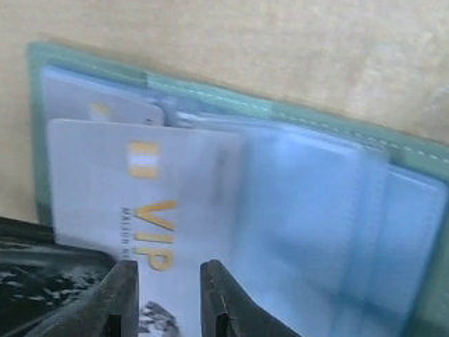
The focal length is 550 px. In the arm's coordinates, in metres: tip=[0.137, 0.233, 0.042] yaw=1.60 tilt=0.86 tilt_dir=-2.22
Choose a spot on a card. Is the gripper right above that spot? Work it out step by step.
Card: at (143, 192)
Where the gripper would land: (218, 244)
Offset right in the picture ≈ -0.018 m
Offset up in the picture ≈ 0.017 m
Picture right, in the arm's axes = (cos(yaw), sin(yaw)) = (cos(1.60), sin(1.60)) = (-0.029, 1.000)
Picture up, in the arm's axes = (-sin(yaw), cos(yaw)) = (-1.000, -0.029)
Move = offset right × picture right + offset up × picture up = -0.018 × (-0.029, 1.000) + 0.017 × (-1.000, -0.029) = (-0.016, -0.018) m
Target = tip + move = (0.137, 0.233) + (-0.016, -0.018) = (0.121, 0.215) m
Distance to move = √((-0.016)² + (-0.018)²) = 0.024 m
Lined up (within 0.02 m)? 0.024 ≥ 0.02, so no
